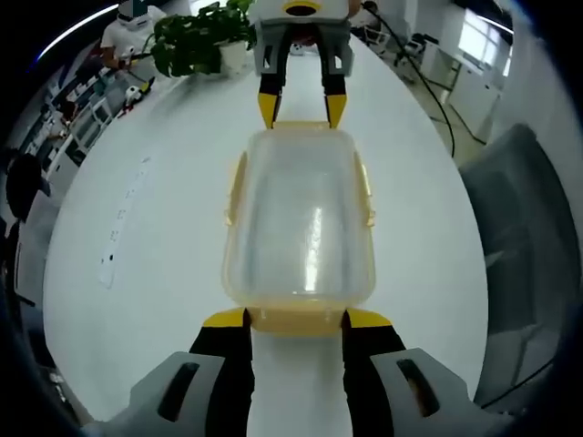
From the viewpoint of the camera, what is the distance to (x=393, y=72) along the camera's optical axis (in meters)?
0.447

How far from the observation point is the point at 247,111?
329 mm

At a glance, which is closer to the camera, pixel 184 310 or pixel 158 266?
pixel 184 310

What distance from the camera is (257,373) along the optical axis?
0.478 feet

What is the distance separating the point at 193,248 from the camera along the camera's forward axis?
210mm

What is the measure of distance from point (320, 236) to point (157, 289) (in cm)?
21.3

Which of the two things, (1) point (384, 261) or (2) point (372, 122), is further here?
(2) point (372, 122)

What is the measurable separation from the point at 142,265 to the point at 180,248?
0.074m

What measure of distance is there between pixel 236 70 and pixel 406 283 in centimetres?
60.7

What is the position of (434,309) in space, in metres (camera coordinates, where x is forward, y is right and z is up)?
(0.163, 0.159, -0.104)

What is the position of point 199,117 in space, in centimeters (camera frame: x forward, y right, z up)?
(33.8, -20.9, 21.9)

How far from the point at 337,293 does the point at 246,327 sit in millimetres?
108

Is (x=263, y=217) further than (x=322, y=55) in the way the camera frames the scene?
Yes

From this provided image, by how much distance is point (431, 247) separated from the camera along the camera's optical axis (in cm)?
19.6

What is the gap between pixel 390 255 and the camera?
0.644 ft

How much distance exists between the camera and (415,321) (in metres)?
0.160

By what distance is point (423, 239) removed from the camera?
0.660 ft

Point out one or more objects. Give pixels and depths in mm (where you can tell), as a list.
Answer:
- clear rectangular plastic food container (301,227)
- round white table (155,273): 195 mm
